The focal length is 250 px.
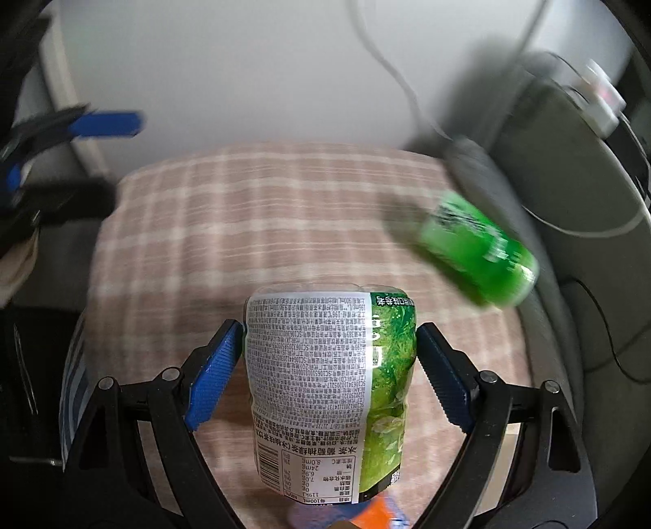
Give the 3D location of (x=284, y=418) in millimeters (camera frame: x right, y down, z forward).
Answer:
(-15, 58, 76)

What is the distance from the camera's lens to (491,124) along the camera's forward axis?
0.895ft

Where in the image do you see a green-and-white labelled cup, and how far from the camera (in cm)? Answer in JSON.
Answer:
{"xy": [329, 391], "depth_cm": 7.7}

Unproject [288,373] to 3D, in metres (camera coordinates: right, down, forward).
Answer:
(-0.013, 0.040, 0.079)

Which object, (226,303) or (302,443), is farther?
(226,303)

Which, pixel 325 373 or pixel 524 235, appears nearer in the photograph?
pixel 325 373

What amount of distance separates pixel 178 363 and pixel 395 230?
22.4 cm

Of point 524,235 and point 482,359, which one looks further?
point 524,235

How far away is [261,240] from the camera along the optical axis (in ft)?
0.681

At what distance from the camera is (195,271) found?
0.602 ft

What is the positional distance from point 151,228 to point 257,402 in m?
0.195

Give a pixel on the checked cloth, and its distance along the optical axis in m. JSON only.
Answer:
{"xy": [244, 228], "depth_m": 0.210}

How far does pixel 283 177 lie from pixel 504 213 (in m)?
0.249

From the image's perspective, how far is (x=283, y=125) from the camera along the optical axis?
1.011ft

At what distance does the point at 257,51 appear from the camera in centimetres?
20.4

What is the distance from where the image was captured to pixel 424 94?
0.278 m

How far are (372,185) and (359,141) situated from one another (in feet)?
0.432

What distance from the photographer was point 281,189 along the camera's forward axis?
0.777 ft

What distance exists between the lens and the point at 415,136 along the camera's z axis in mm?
347
